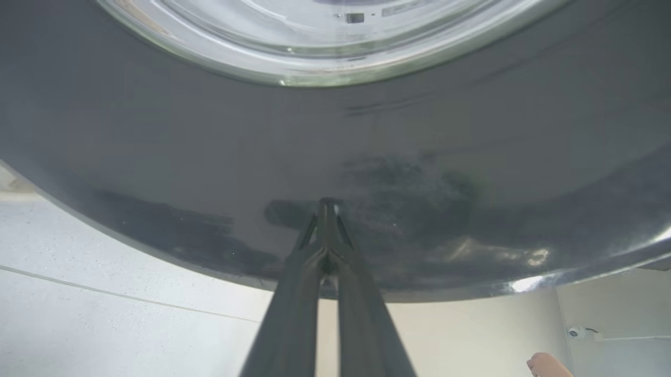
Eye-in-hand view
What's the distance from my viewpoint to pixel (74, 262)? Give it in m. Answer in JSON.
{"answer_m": 0.490}
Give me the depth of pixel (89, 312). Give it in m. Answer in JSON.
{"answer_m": 0.531}
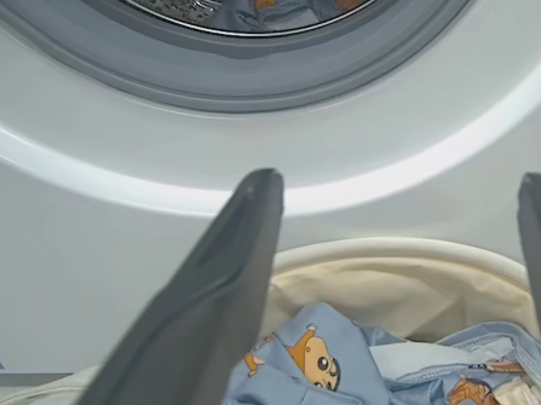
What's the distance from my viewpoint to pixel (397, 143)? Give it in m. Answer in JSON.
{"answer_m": 0.415}
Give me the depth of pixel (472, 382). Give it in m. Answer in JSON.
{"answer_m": 0.424}
